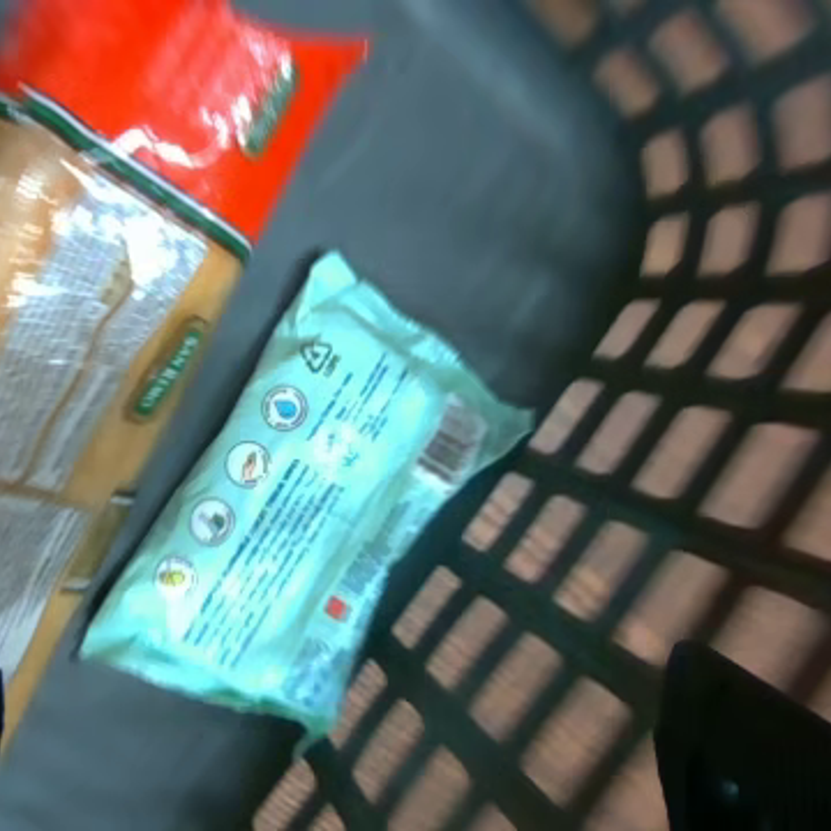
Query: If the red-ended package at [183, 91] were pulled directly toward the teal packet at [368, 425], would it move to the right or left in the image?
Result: right
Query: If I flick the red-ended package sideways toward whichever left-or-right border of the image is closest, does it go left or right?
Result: left
